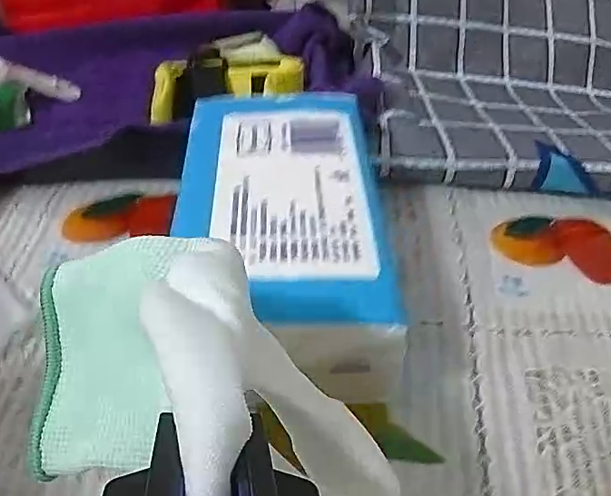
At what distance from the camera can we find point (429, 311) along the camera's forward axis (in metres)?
0.263

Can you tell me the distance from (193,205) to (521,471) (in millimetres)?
174

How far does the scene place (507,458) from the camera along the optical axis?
20.6 centimetres

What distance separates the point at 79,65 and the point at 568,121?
1.366ft

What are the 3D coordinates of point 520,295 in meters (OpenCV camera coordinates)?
(0.111, 0.022, 0.271)

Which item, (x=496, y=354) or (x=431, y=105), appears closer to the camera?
(x=496, y=354)

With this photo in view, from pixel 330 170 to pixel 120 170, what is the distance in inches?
6.10

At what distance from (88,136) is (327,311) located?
20.4 cm

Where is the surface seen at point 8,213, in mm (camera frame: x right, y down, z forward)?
(-187, -25, 320)

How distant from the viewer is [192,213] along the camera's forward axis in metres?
0.226

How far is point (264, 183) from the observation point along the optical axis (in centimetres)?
23.9

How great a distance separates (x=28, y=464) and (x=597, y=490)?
0.237 metres

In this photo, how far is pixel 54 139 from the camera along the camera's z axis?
317 millimetres

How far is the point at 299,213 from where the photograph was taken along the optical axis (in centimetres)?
22.5

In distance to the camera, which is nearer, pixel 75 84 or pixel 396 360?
pixel 396 360

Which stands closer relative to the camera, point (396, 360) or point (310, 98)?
point (396, 360)

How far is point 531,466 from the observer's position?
0.665ft

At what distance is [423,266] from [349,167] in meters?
0.071

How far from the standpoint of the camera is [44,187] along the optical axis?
340 millimetres

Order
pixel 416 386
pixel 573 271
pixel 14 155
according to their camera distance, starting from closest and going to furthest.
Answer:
pixel 416 386, pixel 573 271, pixel 14 155

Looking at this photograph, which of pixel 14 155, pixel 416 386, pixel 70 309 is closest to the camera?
pixel 70 309

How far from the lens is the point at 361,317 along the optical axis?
0.191 meters

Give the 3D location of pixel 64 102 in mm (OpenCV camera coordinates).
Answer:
(-194, -123, 418)
